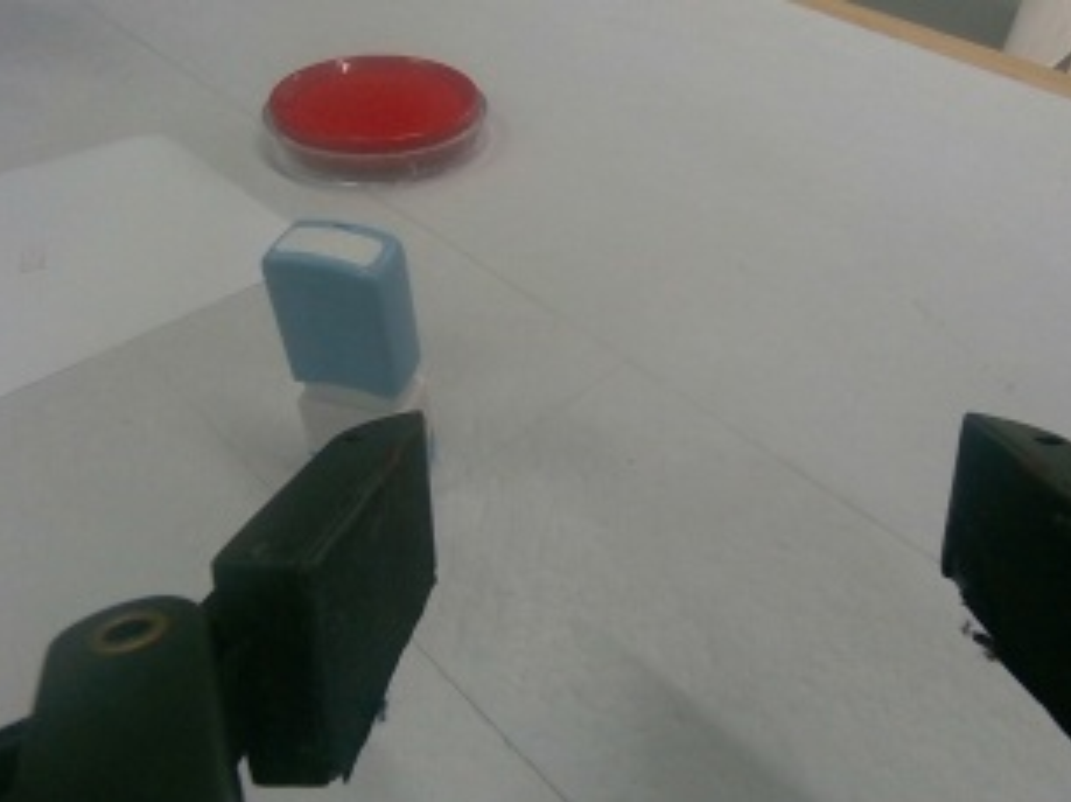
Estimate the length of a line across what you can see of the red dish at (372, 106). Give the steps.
Physical size ≈ 7.6 cm
Opposite edges: (267, 124), (484, 109)
Size in pixels = √((484 − 267)² + (124 − 109)²) = 218 px
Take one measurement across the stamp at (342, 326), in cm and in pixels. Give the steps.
Physical size ≈ 2.5 cm
Opposite edges: (284, 342), (413, 308)
Size in pixels = √((413 − 284)² + (342 − 308)²) = 133 px
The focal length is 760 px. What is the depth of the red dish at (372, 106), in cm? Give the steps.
Distance from the camera = focal length × physical size ÷ size in pixels = 760 × 7.6 ÷ 218 = 26.5 cm
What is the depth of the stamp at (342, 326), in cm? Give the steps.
Distance from the camera = focal length × physical size ÷ size in pixels = 760 × 2.5 ÷ 133 = 14.3 cm
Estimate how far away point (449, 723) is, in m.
0.139
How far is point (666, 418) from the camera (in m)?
0.197
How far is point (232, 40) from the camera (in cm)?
34.6
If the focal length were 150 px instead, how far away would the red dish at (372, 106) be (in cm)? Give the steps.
Distance from the camera = focal length × physical size ÷ size in pixels = 150 × 7.6 ÷ 218 = 5.2 cm
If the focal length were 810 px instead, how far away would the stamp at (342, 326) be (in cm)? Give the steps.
Distance from the camera = focal length × physical size ÷ size in pixels = 810 × 2.5 ÷ 133 = 15.2 cm
